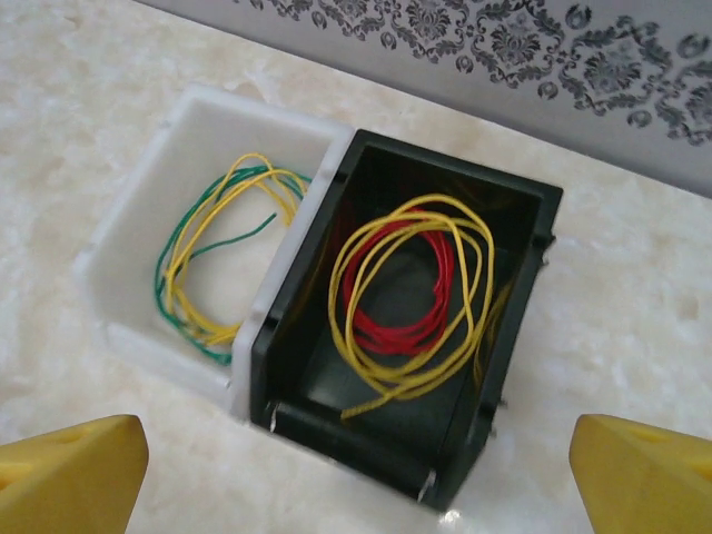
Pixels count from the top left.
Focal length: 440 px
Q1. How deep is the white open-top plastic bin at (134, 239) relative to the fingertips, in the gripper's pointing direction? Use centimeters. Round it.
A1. 19 cm

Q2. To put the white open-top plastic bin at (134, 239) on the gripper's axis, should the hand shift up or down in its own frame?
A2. Down

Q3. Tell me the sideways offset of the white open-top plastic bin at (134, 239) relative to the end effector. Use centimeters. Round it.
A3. Left by 14 cm

